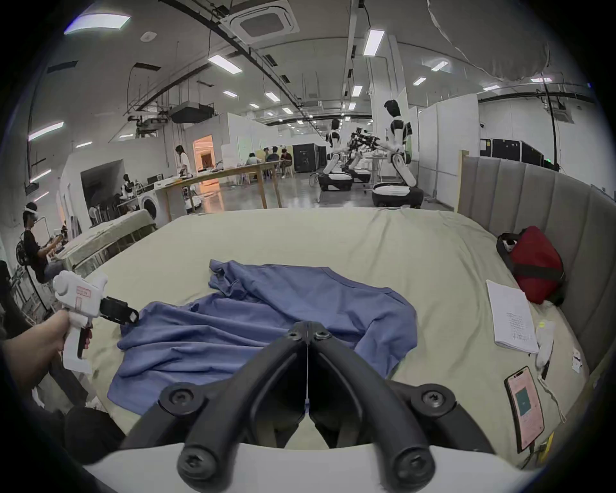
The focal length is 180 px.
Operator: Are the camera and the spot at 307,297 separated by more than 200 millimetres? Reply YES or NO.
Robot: YES
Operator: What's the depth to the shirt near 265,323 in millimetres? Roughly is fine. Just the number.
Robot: 324
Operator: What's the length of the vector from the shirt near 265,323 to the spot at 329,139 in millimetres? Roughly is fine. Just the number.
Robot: 3815
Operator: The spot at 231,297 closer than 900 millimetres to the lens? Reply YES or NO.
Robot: YES
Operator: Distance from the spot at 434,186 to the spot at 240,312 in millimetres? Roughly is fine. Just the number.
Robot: 3554
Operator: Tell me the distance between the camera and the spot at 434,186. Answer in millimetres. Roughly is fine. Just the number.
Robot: 2651
